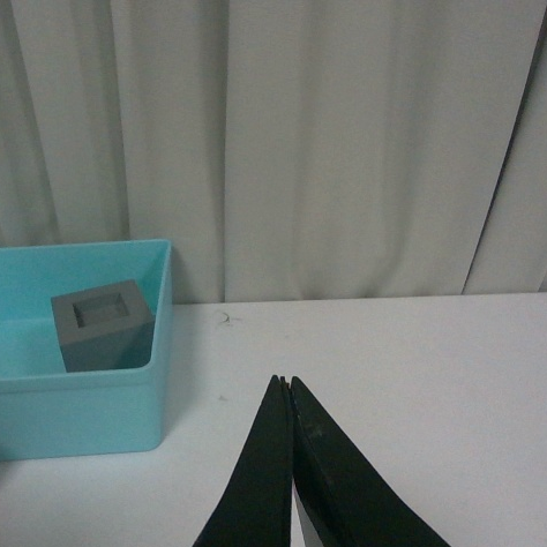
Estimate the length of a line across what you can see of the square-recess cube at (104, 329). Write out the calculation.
Physical size: about 8.8 cm
Edges: (59, 339), (154, 319)
Size in pixels = sqrt((154 - 59)^2 + (339 - 319)^2) = 97 px
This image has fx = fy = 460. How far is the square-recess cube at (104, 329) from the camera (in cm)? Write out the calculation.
Distance from the camera = focal length * physical size / size in pixels = 460 * 8.8 / 97 = 41.7 cm
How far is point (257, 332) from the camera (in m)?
0.561
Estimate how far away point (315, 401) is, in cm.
8.9
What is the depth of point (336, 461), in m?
0.072
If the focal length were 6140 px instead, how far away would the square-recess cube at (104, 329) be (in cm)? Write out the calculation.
Distance from the camera = focal length * physical size / size in pixels = 6140 * 8.8 / 97 = 557.0 cm
